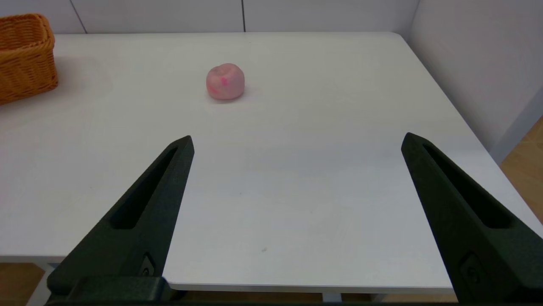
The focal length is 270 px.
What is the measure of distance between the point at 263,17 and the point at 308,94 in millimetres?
307

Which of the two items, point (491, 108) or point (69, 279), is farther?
point (491, 108)

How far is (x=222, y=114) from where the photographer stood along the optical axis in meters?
0.429

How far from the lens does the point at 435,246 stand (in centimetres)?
26.3

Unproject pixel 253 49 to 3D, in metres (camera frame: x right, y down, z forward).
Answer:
(-0.040, -0.235, 0.608)

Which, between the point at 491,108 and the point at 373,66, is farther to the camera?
the point at 373,66

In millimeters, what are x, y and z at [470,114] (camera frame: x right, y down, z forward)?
(333, -67, 456)

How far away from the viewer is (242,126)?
1.340 feet

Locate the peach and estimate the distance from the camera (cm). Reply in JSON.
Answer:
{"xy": [225, 81], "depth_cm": 43.2}

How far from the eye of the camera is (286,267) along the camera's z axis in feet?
0.828

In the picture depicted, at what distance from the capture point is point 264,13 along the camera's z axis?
0.651 metres

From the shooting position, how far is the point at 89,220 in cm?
29.4

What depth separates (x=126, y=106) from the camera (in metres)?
0.453

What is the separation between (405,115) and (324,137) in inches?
5.54

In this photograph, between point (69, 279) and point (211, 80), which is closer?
point (69, 279)

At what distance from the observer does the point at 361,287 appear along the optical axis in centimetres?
23.9

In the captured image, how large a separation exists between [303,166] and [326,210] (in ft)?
0.224

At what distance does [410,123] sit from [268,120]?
0.694ft
